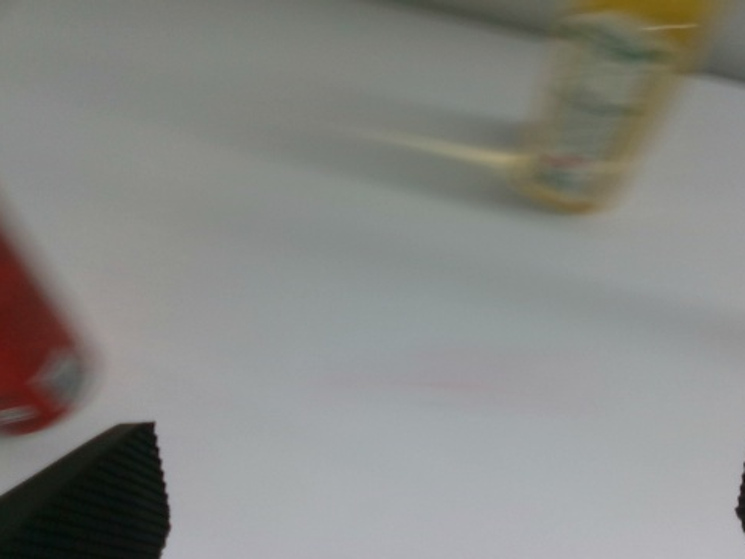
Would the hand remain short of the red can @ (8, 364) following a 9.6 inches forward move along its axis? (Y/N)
N
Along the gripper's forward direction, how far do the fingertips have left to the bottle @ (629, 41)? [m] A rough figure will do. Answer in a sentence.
Ignoring sideways offset, the bottle @ (629, 41) is ahead of the fingertips along the tool axis by 0.23 metres.
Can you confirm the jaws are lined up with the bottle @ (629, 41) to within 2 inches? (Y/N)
N
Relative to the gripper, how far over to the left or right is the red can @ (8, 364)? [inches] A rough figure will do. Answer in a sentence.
The TCP must translate sideways to align with the red can @ (8, 364), by 7 inches left.
